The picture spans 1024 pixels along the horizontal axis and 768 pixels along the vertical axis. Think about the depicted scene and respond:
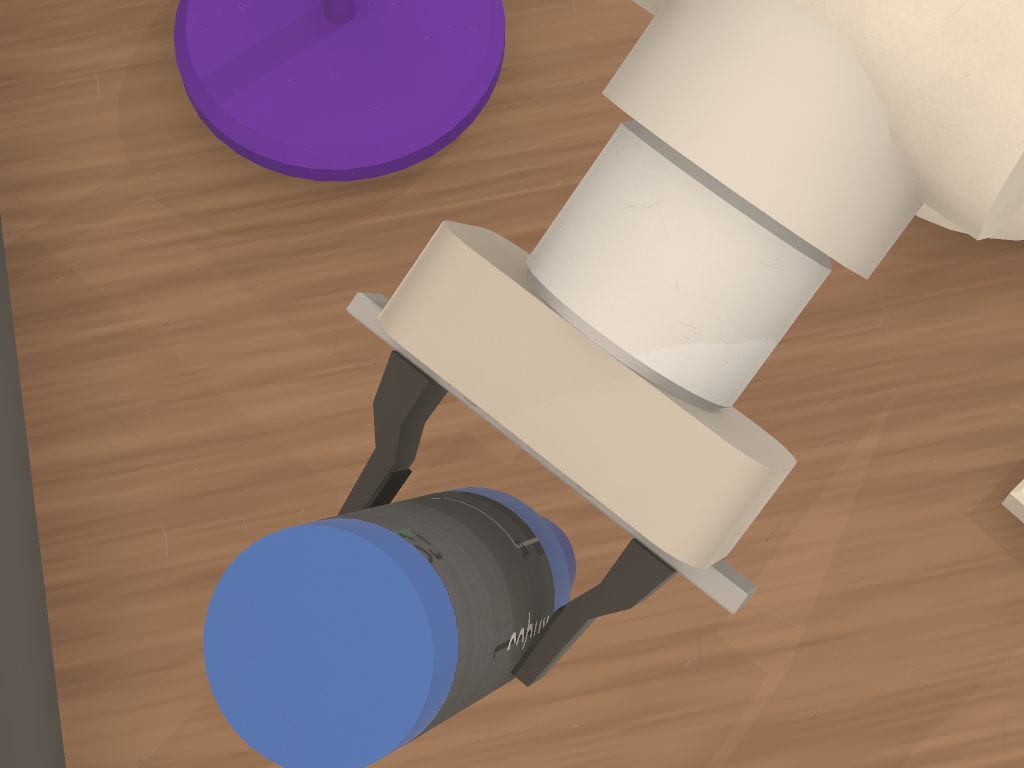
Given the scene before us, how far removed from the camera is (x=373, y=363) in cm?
56.9

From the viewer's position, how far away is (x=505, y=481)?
55.2 centimetres

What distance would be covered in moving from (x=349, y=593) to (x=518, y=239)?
25.6 cm

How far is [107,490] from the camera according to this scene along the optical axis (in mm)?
551

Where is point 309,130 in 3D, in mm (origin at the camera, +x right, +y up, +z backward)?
(-69, 86, -583)

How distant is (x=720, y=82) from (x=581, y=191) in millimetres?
46

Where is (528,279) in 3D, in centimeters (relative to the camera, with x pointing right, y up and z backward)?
(0.4, 2.5, -40.3)

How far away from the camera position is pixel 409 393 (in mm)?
414

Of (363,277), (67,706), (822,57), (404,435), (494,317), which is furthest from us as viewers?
(363,277)

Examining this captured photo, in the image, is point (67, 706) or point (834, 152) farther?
point (67, 706)

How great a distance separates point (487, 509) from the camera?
1.378 feet

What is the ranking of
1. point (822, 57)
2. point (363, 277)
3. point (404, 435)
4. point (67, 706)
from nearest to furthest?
point (822, 57), point (404, 435), point (67, 706), point (363, 277)

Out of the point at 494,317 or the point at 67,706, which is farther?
the point at 67,706

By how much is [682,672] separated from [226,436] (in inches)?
6.49

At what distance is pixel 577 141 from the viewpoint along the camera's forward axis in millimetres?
603

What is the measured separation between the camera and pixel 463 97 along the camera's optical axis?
1.936 ft

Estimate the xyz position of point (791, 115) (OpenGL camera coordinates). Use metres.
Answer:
(0.058, 0.056, -0.358)

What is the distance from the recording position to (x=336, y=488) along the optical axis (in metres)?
0.55

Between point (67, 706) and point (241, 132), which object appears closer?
point (67, 706)

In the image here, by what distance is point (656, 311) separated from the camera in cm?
37.6

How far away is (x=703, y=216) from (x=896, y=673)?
214 mm

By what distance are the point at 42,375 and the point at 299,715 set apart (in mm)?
249

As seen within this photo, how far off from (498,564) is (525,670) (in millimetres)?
31
